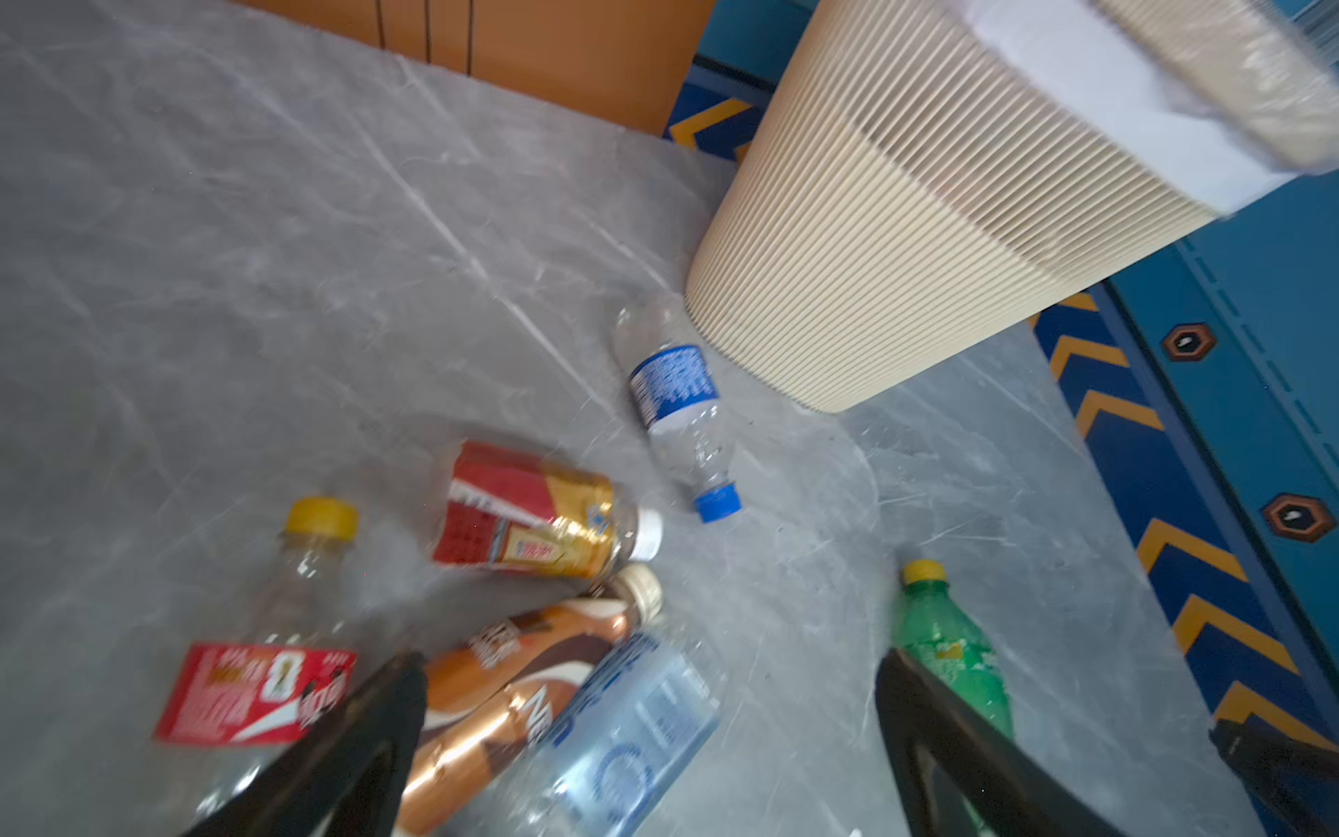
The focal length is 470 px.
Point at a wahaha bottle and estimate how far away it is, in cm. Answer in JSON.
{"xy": [504, 684], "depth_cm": 21.3}
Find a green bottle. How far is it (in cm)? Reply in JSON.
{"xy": [941, 637], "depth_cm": 33.2}
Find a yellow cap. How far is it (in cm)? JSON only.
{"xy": [323, 515], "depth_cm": 22.7}
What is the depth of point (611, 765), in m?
0.219
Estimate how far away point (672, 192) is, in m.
0.482
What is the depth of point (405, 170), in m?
0.373
